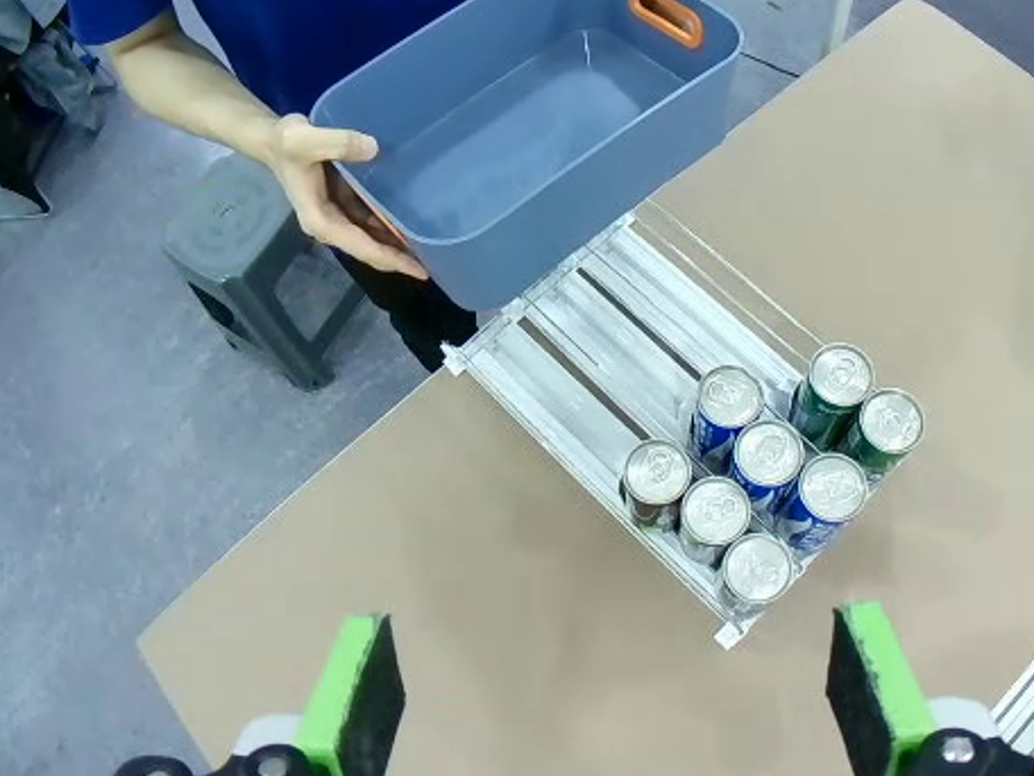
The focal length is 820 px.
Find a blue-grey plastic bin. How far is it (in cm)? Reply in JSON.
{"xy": [524, 119], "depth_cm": 63.5}
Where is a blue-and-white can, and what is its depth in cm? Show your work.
Position in the image: (831, 493)
Edge pixels: (798, 480), (843, 525)
Size in the image = √((843 - 798)² + (525 - 480)²) = 64 px
Physical size ≈ 4.7 cm
Depth = focal length × physical size / size in the image = 820 × 4.7 / 64 = 60.2 cm
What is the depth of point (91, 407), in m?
1.76
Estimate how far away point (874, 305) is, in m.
0.79
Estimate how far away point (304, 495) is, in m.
0.75
